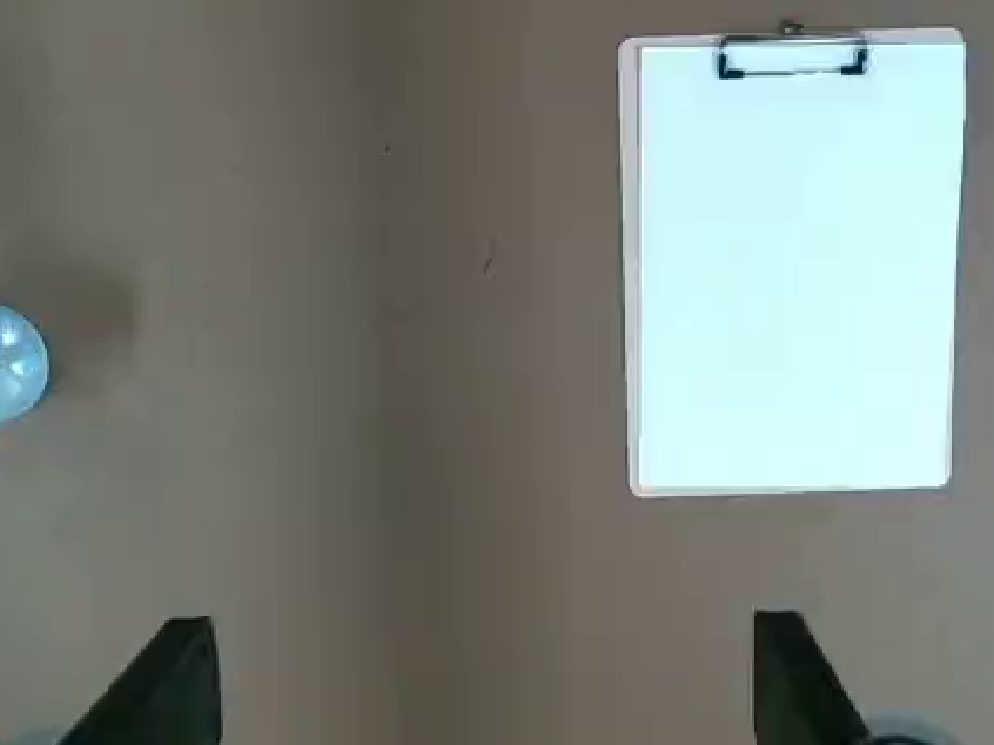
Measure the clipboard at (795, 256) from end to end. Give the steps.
Real span ≈ 31.3 cm
Endpoints: (791, 24), (801, 489)
Apparent span = sqrt((801 - 791)^2 + (489 - 24)^2) = 465 px
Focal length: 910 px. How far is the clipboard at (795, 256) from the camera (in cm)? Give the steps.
Distance = focal length * real span / apparent span = 910 * 31.3 / 465 = 61.3 cm
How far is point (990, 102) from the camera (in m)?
0.590
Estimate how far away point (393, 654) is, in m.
0.652
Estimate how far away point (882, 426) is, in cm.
62.3
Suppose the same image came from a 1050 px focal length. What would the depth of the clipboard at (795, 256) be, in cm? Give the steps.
Distance = focal length * real span / apparent span = 1050 * 31.3 / 465 = 70.7 cm
